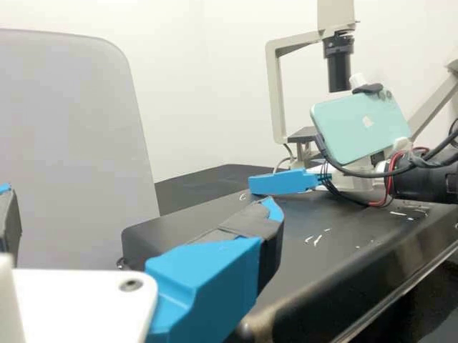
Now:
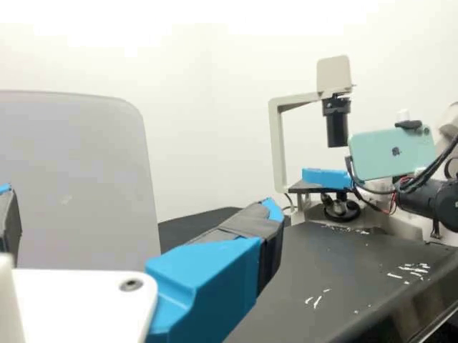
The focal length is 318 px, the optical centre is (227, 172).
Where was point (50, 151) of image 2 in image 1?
[30, 99]
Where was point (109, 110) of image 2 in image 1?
[90, 53]
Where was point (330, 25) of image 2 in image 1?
out of view
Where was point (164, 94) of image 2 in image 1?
[155, 46]
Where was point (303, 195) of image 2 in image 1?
[303, 145]
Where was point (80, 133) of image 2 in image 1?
[61, 79]
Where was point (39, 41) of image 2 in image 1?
out of view
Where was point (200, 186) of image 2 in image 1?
[198, 143]
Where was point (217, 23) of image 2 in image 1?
out of view
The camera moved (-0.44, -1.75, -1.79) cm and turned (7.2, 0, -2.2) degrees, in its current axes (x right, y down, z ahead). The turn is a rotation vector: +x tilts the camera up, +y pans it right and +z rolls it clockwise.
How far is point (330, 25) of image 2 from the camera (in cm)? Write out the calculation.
Match in image 1: out of view, so can't triangulate
Depth ≈ 98.8 cm
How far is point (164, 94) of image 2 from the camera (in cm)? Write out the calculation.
Match in image 1: (155, 46)
Lens distortion: small
Without the rotation = (155, 46) rotated by (-7.2, 0, 2.2) degrees = (162, 88)
Disparity in y = 88 - 94 = -6 px, too small to triangulate
Depth ≈ 122.6 cm
